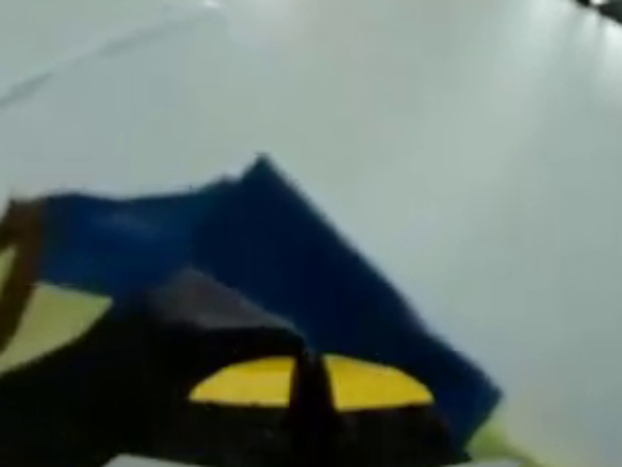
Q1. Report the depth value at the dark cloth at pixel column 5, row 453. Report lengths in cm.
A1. 12.1 centimeters, roughly.

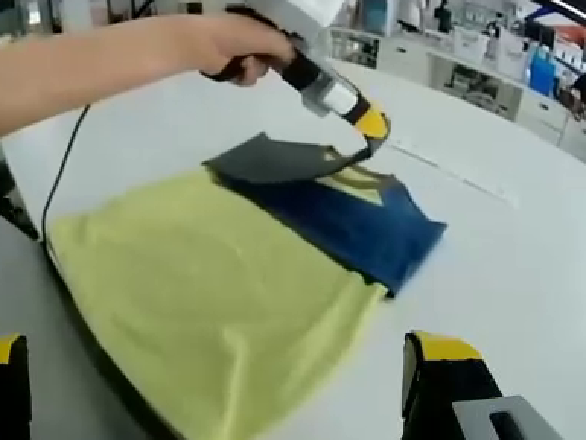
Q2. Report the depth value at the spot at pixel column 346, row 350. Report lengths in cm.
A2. 26.8 centimeters, roughly.

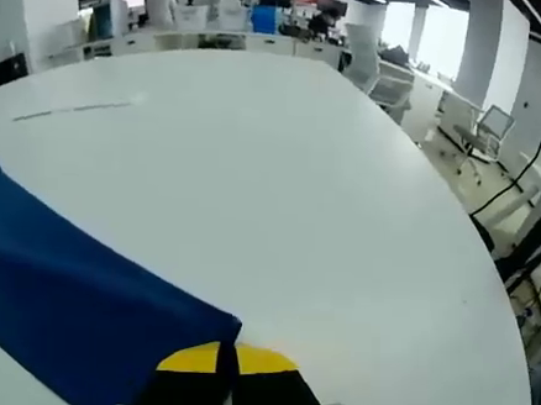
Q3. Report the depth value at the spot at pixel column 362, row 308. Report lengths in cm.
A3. 14.1 centimeters, roughly.

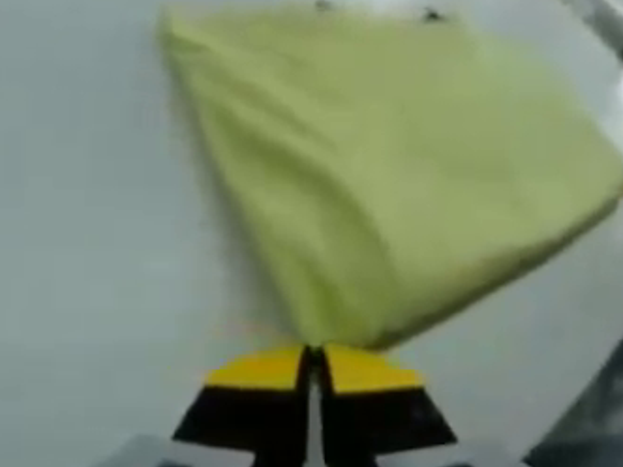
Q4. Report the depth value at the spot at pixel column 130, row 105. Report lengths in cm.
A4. 17.4 centimeters, roughly.

